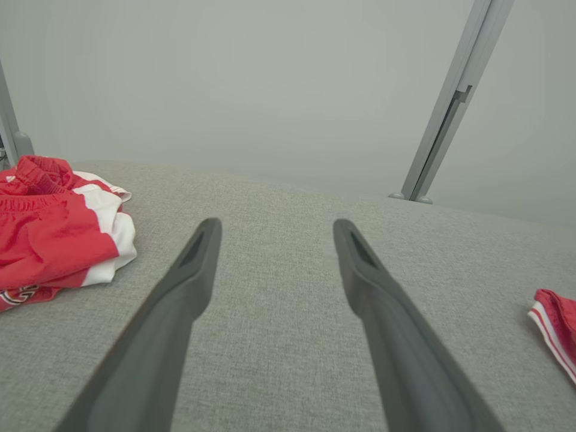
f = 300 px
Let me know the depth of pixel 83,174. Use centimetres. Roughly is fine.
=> 33 centimetres
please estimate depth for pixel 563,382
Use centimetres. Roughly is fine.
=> 20 centimetres
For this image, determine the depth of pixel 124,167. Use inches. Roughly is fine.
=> 16 inches
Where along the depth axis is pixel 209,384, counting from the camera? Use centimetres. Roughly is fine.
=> 17 centimetres
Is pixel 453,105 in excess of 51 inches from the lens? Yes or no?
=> no
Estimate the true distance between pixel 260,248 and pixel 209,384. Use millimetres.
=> 125 millimetres
